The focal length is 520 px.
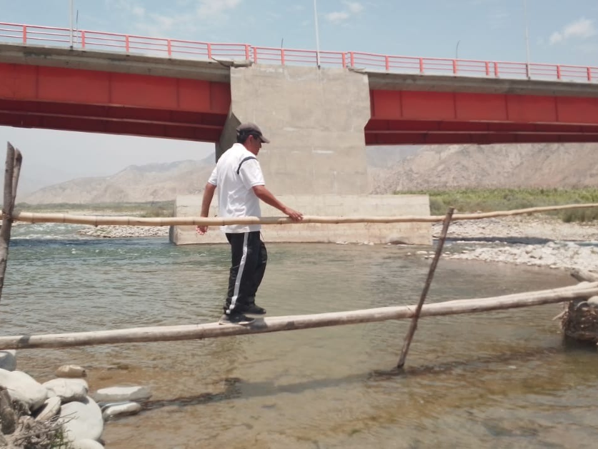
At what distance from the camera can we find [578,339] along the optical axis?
579cm

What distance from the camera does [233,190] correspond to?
4659mm

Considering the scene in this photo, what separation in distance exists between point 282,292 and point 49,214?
6.14 m

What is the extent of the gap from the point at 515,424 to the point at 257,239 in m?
2.54

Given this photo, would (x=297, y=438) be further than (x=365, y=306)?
No

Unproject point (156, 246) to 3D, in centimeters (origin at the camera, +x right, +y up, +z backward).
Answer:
(-626, -98, -2313)

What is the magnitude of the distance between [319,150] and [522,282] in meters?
14.5

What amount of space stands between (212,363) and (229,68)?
66.7ft

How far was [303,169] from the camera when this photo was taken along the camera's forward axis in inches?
951

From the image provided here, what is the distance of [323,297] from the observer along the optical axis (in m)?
9.27

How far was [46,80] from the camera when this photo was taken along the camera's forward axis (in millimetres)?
22090

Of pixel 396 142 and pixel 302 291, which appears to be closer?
pixel 302 291

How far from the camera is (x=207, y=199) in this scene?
5.07 meters

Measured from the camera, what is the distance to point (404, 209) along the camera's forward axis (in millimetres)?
23369

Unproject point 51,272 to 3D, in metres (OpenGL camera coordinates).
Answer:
(-6.42, -1.26, -13.78)

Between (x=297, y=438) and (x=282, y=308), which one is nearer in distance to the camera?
(x=297, y=438)

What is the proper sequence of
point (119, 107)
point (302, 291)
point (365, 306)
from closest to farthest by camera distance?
point (365, 306) < point (302, 291) < point (119, 107)

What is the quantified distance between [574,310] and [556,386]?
73.7 inches

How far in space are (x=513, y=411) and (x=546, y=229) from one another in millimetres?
31445

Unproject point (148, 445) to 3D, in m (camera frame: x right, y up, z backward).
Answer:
(-0.96, -1.42, -3.37)

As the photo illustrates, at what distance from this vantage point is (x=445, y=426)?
11.8 feet

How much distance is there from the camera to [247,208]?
4.60 metres

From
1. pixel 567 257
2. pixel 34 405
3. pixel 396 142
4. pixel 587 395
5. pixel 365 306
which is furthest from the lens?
pixel 396 142
